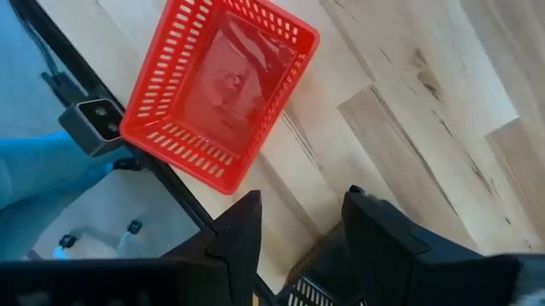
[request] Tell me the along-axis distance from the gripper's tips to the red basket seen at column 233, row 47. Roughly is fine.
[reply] 0.18 metres from the fingertips.
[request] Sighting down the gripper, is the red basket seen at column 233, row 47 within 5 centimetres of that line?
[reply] No.
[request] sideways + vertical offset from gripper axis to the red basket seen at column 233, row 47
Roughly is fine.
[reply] It's 0.05 metres to the left and 0.06 metres up.
